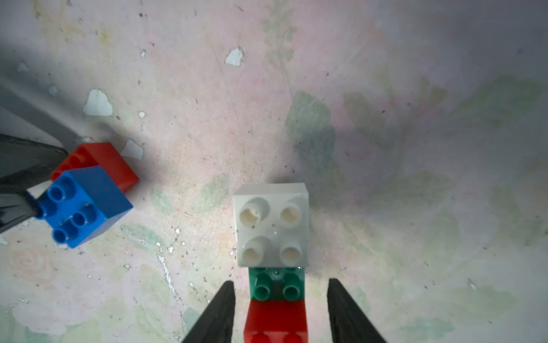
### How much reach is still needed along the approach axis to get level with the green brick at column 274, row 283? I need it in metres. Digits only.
0.009

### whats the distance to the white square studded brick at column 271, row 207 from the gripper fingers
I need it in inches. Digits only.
1.7

